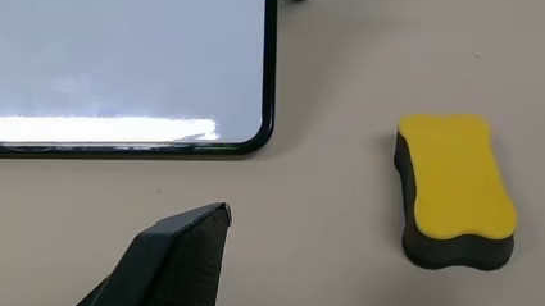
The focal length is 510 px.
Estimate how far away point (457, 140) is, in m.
0.207
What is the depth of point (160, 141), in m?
0.210
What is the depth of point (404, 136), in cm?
20.7
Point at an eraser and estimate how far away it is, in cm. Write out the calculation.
Location: (454, 188)
Opposite edges: (402, 197), (506, 187)
Apparent span = sqrt((506 - 402)^2 + (197 - 187)^2) = 104 px
Actual span ≈ 3.9 cm
Distance = focal length * actual span / apparent span = 510 * 3.9 / 104 = 19.1 cm
